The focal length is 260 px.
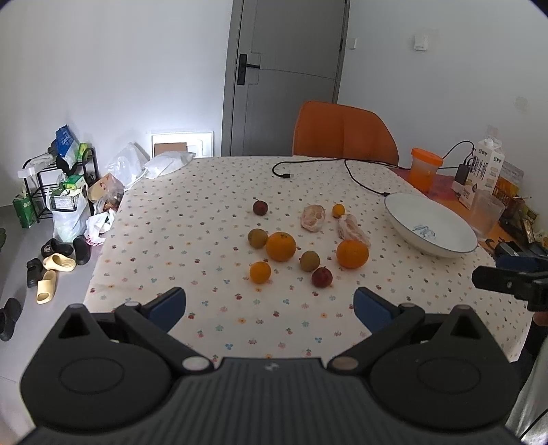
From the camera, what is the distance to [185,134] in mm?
1678

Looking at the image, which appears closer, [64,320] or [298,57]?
[64,320]

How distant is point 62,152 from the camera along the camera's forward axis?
124.7cm

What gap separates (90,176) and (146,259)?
175.8 cm

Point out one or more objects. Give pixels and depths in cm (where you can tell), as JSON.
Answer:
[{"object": "white plate", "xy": [445, 243]}, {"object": "black cable", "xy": [350, 173]}, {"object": "small red fruit", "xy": [322, 276], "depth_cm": 29.4}, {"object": "rack", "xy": [40, 183]}]

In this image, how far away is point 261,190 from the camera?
50.4 cm

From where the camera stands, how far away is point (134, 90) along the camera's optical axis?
1399mm

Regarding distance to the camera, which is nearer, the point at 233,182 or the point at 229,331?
the point at 229,331

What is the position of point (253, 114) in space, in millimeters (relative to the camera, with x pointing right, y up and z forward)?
(-134, 835, 1735)

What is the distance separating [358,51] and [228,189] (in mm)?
1666

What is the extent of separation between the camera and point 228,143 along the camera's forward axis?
5.935ft

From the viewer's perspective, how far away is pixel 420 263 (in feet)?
1.163

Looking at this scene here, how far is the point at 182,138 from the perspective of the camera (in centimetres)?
168.6

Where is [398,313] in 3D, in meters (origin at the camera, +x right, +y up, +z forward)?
(0.052, -0.035, 0.091)

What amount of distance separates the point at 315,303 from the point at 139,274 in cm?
21.5

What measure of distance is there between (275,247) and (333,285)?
0.288ft

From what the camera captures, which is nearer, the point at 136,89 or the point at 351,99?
the point at 136,89

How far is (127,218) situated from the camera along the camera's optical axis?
37.4 cm
